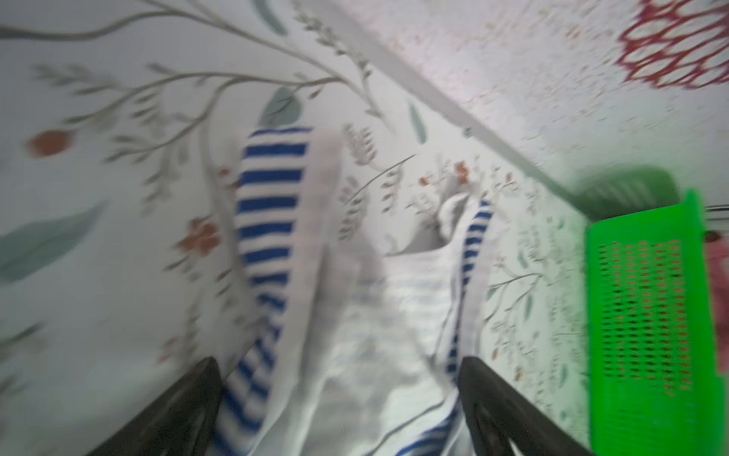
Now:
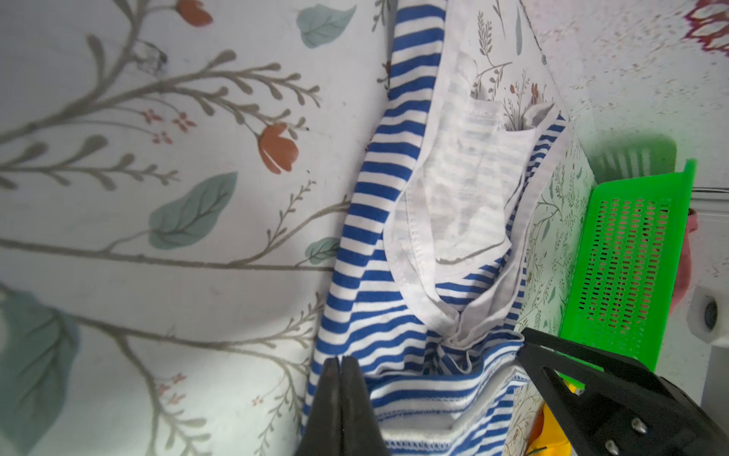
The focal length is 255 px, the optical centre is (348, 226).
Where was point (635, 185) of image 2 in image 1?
[635, 223]
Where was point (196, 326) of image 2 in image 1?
out of view
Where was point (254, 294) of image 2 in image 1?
out of view
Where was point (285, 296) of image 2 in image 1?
out of view
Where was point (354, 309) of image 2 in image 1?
out of view
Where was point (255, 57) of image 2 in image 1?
out of view
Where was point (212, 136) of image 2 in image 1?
out of view
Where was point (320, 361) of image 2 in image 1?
out of view
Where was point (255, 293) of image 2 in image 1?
out of view
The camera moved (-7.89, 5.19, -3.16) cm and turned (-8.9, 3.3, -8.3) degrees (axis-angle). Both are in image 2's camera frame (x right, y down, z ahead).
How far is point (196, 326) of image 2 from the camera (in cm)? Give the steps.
In image 1: out of view, so can't triangulate
Depth by eye ≈ 8.4 cm
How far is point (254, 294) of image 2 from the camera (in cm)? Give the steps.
In image 1: out of view, so can't triangulate
Depth by eye ≈ 9.3 cm
